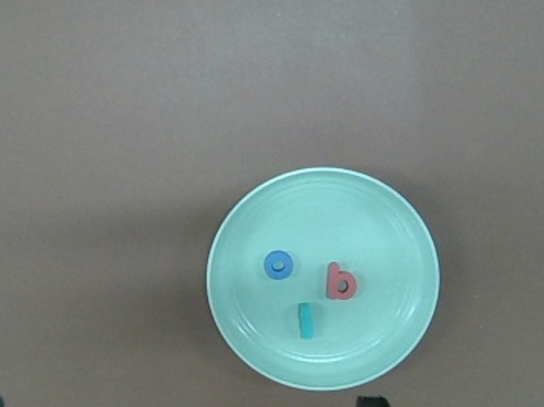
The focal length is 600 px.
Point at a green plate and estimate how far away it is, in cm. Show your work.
Location: (325, 216)
Edge pixels: (243, 359), (403, 199)
Size in pixels = sqrt((403 - 243)**2 + (359 - 199)**2) = 226 px
Physical size ~ 19.5 cm
Distance = focal length * physical size / size in pixels = 600 * 19.5 / 226 = 51.8 cm
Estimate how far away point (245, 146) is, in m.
0.520
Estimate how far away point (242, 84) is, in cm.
51.4
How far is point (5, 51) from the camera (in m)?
0.523
